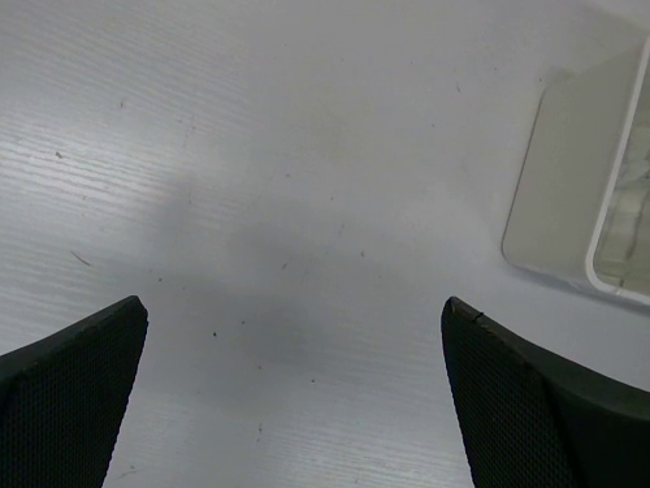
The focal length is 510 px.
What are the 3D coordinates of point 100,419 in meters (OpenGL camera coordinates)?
(-0.052, -0.041, -0.117)

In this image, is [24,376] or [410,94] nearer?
[24,376]

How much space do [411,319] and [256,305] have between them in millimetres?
104

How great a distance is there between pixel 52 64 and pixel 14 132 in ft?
0.135

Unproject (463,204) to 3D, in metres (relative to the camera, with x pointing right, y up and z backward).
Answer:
(0.092, 0.026, -0.344)

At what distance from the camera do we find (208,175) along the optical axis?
0.294m

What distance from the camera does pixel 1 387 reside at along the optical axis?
81 mm

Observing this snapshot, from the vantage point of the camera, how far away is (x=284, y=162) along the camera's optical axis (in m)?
0.306

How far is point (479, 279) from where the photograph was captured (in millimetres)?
351

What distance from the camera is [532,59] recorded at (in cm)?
35.2

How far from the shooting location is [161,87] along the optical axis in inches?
11.14

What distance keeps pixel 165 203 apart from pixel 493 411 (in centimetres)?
23.0

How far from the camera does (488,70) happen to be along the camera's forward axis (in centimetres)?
34.3

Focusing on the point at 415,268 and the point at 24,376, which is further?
the point at 415,268

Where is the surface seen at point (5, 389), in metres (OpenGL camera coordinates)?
(-0.052, -0.024, -0.081)

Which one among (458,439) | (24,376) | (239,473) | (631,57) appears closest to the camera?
(24,376)

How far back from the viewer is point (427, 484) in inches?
13.78

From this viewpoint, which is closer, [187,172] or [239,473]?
[187,172]

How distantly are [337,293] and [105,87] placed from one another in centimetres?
17.9

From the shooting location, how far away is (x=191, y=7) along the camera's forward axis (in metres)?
0.285

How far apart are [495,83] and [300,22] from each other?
5.42 inches

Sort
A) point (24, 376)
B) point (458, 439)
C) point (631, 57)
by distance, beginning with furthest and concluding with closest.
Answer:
1. point (458, 439)
2. point (631, 57)
3. point (24, 376)

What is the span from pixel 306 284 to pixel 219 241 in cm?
5.9
